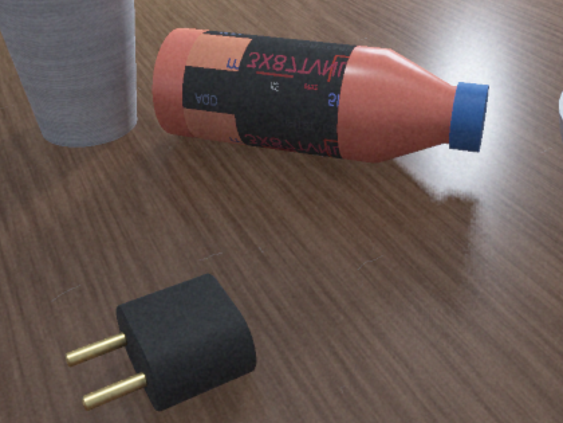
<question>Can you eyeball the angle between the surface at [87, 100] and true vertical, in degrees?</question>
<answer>7 deg.</answer>
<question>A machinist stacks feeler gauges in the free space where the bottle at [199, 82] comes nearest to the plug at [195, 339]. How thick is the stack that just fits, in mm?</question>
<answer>96 millimeters.</answer>
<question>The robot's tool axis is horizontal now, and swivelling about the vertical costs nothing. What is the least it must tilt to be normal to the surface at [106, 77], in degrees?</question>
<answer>7 deg.</answer>
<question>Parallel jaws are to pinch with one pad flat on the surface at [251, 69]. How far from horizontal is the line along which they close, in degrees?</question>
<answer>48 deg.</answer>
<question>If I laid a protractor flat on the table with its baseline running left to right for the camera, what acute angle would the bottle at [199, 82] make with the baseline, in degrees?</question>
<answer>19 deg.</answer>
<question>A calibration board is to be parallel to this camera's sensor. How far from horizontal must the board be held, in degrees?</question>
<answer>56 deg.</answer>
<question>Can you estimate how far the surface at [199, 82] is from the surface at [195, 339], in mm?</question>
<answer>145 millimeters.</answer>
